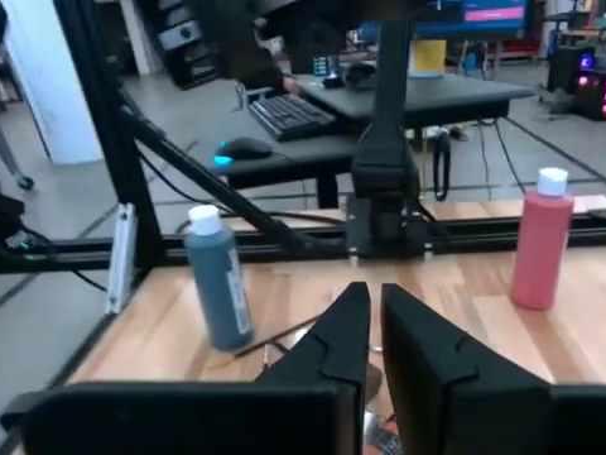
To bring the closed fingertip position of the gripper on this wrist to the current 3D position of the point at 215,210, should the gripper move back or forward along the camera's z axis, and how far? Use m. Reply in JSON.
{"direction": "forward", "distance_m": 0.304}

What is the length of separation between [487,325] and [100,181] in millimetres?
3775

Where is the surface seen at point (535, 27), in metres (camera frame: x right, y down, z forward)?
(0.407, -0.350, 0.683)

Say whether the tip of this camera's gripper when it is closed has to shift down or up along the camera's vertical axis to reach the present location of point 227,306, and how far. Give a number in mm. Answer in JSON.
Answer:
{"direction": "down", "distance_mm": 64}

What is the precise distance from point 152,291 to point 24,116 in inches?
229.68

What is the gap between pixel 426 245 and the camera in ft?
1.897

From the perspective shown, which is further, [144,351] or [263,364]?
[144,351]

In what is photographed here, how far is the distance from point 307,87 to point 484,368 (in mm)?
1203

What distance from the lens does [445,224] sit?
641 mm

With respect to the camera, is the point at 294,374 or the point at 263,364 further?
the point at 263,364

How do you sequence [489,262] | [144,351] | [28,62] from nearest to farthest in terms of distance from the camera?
[144,351] < [489,262] < [28,62]

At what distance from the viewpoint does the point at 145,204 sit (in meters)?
0.604

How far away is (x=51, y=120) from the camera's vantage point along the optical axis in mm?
3823

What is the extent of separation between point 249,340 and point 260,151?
1.589ft

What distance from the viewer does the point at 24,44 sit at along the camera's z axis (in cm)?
351.5

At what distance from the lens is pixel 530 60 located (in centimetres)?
504.4

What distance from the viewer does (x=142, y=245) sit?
2.033 feet

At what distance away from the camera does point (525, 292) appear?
0.459 meters

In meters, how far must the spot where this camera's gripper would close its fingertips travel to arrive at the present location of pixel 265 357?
0.366

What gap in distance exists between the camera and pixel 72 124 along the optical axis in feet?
12.739

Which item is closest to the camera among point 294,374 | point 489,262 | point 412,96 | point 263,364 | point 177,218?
point 294,374

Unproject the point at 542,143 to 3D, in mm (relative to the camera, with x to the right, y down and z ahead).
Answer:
(2195, -771, 3589)

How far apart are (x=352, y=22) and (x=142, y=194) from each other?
45.1 centimetres

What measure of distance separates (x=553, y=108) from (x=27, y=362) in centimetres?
507.4

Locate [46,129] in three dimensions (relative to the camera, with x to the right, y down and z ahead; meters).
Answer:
(-2.291, -0.877, 3.854)

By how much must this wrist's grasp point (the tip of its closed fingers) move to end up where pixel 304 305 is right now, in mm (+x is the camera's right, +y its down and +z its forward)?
(-16, 79, 412)

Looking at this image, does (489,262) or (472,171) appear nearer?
(489,262)
